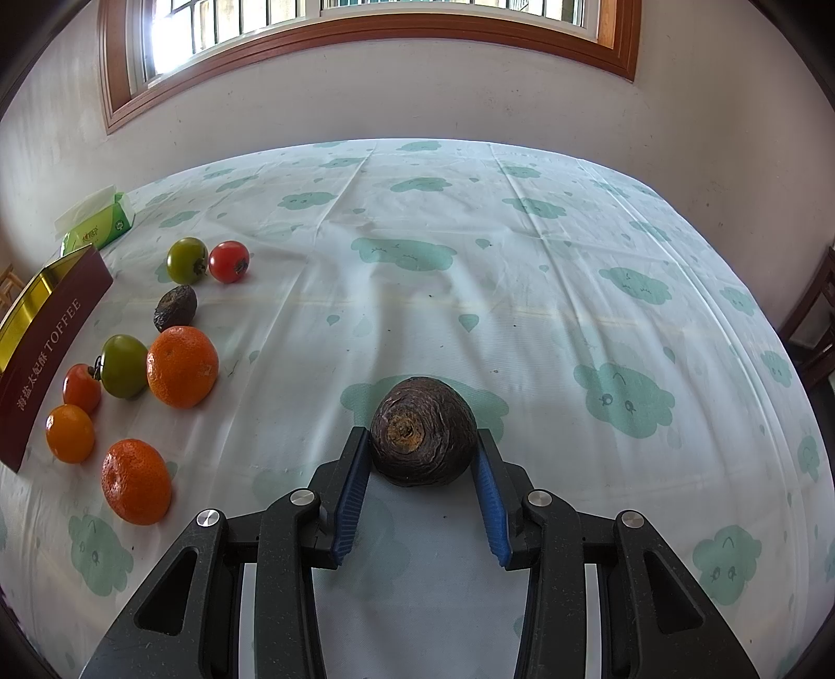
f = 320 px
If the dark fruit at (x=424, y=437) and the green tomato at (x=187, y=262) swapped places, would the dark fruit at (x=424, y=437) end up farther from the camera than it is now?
yes
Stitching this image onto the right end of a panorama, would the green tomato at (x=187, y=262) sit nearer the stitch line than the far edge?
yes
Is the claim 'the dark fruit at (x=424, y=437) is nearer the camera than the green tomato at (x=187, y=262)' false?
no
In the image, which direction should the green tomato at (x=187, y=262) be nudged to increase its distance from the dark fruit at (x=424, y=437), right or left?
left
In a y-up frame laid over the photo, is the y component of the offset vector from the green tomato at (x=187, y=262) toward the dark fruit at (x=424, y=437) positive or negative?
negative
